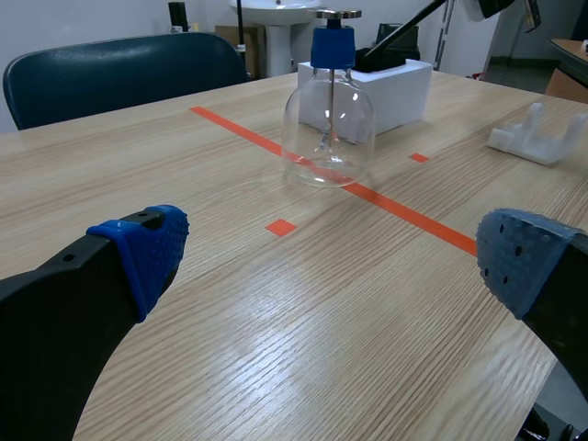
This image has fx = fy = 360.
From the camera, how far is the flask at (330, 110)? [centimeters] 31.5 centimeters
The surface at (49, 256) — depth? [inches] 10.6 inches
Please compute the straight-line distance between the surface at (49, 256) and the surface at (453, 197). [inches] 14.1 inches
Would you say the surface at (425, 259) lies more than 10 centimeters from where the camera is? yes
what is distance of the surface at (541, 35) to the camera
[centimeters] 372.7 centimeters
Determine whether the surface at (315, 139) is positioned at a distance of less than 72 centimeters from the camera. yes
